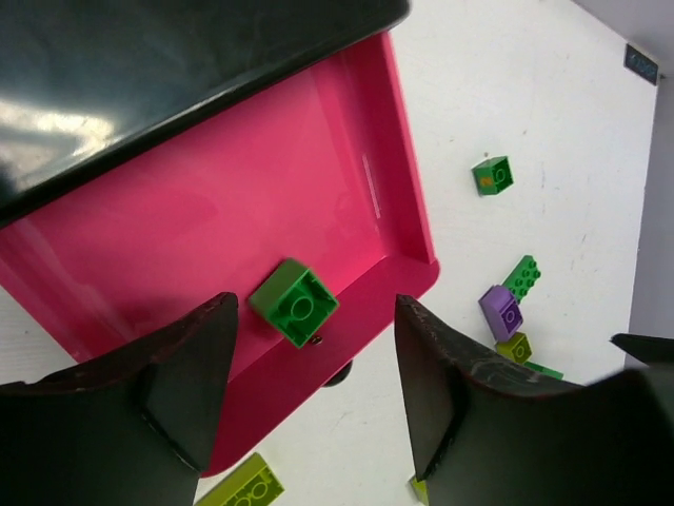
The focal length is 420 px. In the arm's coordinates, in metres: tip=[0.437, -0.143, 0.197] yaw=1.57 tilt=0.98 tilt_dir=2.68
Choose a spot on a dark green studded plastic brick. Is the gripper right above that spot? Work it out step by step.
Dark green studded plastic brick: at (293, 300)
Spot straight below the gripper: (244, 285)
Offset right in the picture ≈ 0.019 m
Offset up in the picture ≈ -0.007 m
Picture right, in the arm's axes = (cos(yaw), sin(yaw)) = (cos(1.57), sin(1.57)) = (0.001, 1.000)
Picture up, in the arm's axes = (-sin(yaw), cos(yaw)) = (-1.000, 0.001)
Move = offset right × picture right + offset up × picture up = 0.019 × (0.001, 1.000) + (-0.007) × (-1.000, 0.001) = (0.007, 0.019) m
Target = tip + move = (0.437, -0.143) + (0.007, 0.019) = (0.444, -0.124) m
Distance to move = √(0.007² + 0.019²) = 0.02025 m
Lined up (within 0.02 m)? 0.02025 ≥ 0.02, so no
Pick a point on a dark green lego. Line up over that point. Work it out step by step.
Dark green lego: at (492, 174)
Spot straight below the gripper: (244, 285)
Offset right in the picture ≈ 0.302 m
Offset up in the picture ≈ 0.090 m
Picture right, in the arm's axes = (cos(yaw), sin(yaw)) = (cos(1.57), sin(1.57)) = (0.001, 1.000)
Picture up, in the arm's axes = (-sin(yaw), cos(yaw)) = (-1.000, 0.001)
Move = offset right × picture right + offset up × picture up = 0.302 × (0.001, 1.000) + 0.090 × (-1.000, 0.001) = (-0.090, 0.302) m
Target = tip + move = (0.437, -0.143) + (-0.090, 0.302) = (0.347, 0.159) m
Distance to move = √((-0.090)² + 0.302²) = 0.315 m
Already lined up (within 0.02 m)? 0.315 ≥ 0.02, so no
